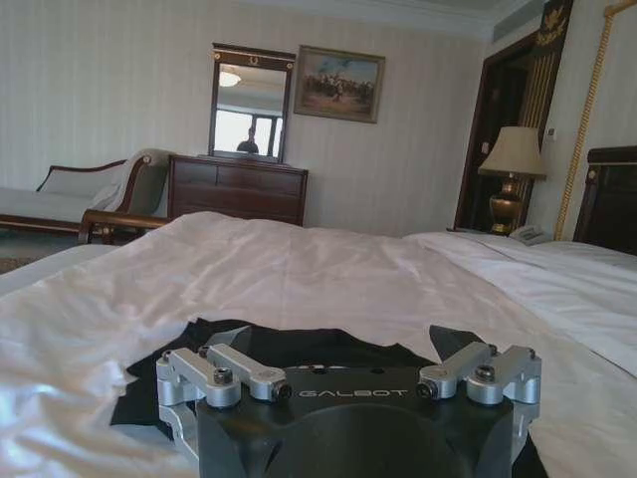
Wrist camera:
distance from the shirt @ (299, 348) to the spot at (238, 156)?
(1) 0.65 m (2) 1.92 m (3) 1.12 m (4) 3.30 m
-> 4
Which sits in front relative to the camera, the spot at (496, 210) or the shirt @ (299, 348)?
(1) the shirt @ (299, 348) (2) the spot at (496, 210)
-> 1
What's the depth of the spot at (238, 156) in this frame?
(1) 2.59 m (2) 3.63 m
-> 2
How far is the spot at (82, 30) from the spot at (523, 22)?
(1) 1.97 m (2) 3.66 m (3) 0.57 m (4) 1.06 m
-> 2
How far into the scene is the spot at (175, 175), counting from the camera?
(1) 1.57 m (2) 3.20 m
-> 2
